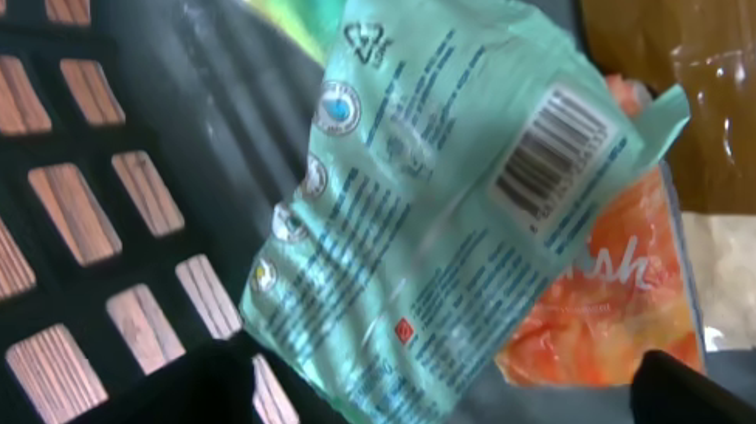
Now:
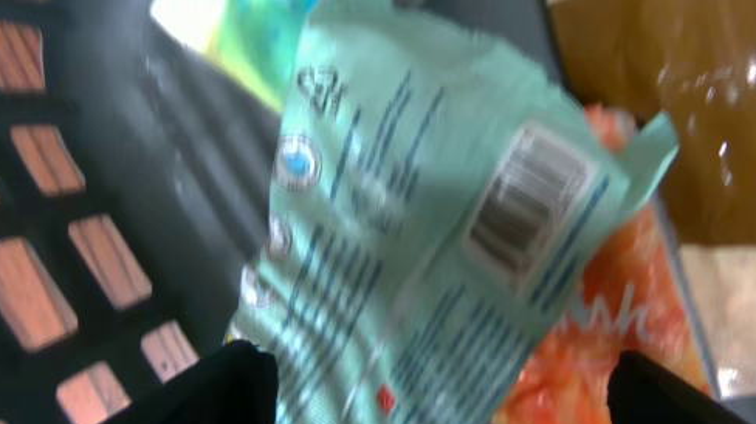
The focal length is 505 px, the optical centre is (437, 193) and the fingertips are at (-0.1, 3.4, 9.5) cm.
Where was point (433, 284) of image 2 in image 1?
[457, 226]
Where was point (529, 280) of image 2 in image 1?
[547, 226]
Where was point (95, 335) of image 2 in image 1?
[136, 258]
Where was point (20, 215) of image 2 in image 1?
[71, 143]
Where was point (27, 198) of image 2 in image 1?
[75, 127]
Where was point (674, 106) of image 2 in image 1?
[685, 82]
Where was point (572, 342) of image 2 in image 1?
[575, 289]
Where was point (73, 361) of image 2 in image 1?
[119, 280]
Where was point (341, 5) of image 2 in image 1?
out of view
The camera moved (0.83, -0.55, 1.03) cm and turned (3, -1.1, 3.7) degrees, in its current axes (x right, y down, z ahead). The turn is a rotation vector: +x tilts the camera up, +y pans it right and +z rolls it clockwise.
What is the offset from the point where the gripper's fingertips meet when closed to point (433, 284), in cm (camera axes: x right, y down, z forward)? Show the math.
In image 1: (457, 226)
Lens distortion: small
Corrected for the turn = (457, 226) rotated by (-3, 1.1, -3.7) degrees = (470, 251)
Disparity in x = 470 - 433 = 37 px
Pixels from centre = 470 - 437 = 33 px
Depth = (focal length × move right - pixels from centre × move ahead) / disparity = (505 × 0.83 - 33 × 1.03) / 37 = (419.15 - 33.99) / 37 = 385.16 / 37 = 10.4 cm
Right of the camera = (x - centre x) × depth / focal length = (433 - 437) × 10.4 / 505 = -0.1 cm
Down from the camera = (y - centre y) × depth / focal length = (284 - 193) × 10.4 / 505 = 1.9 cm
Offset = (right, down, depth) - fingertips = (-0.1, 1.9, 10.4) - (-0.1, 3.4, 9.5) = (0.0, -1.5, 0.9) cm
Would the fingertips close on that exact spot? maybe
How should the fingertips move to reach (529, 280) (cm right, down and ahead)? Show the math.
In image 1: (547, 226)
Lens distortion: small
Corrected for the turn = (547, 226) rotated by (-3, 1.1, -3.7) degrees = (560, 245)
Disparity in y = 245 - 280 = -35 px
Pixels from centre = 245 - 193 = 52 px
Depth = (focal length × move down - pixels from centre × move ahead) / disparity = (505 × (-0.55) - 52 × 1.03) / (-35) = (-277.75 - 53.56) / (-35) = -331.31 / (-35) = 9.5 cm
Right of the camera = (x - centre x) × depth / focal length = (529 - 437) × 9.5 / 505 = 1.7 cm
Down from the camera = (y - centre y) × depth / focal length = (280 - 193) × 9.5 / 505 = 1.6 cm
Offset = (right, down, depth) - fingertips = (1.7, 1.6, 9.5) - (-0.1, 3.4, 9.5) = (1.8, -1.8, 0.0) cm
Would the fingertips close on that exact spot? maybe
